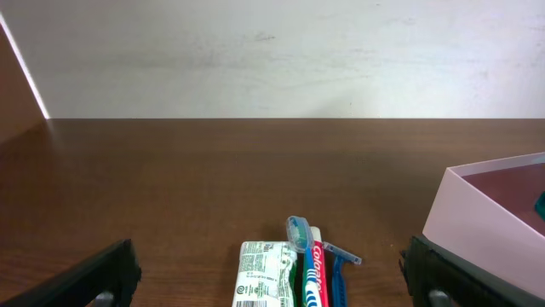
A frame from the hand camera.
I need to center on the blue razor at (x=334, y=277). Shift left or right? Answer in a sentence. That's right.
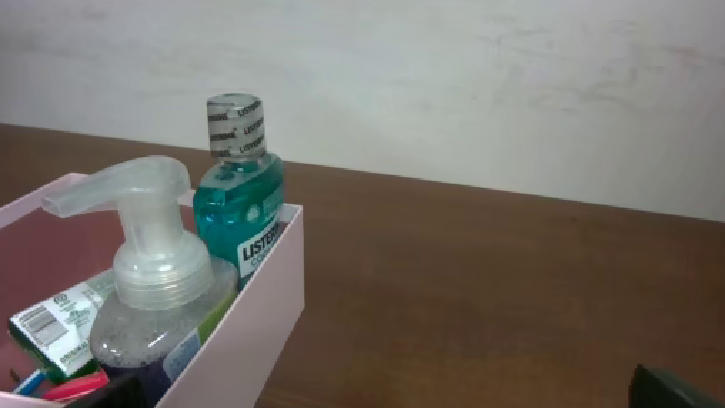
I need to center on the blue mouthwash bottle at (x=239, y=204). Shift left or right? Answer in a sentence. That's left.
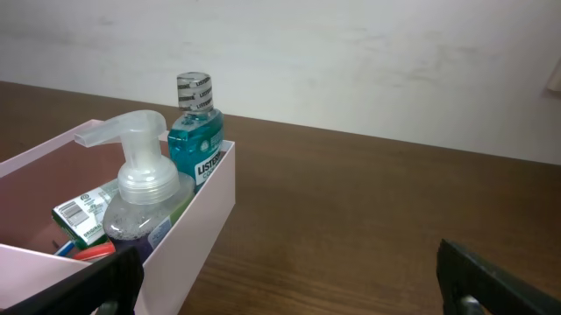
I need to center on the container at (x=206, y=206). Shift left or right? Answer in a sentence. That's left.
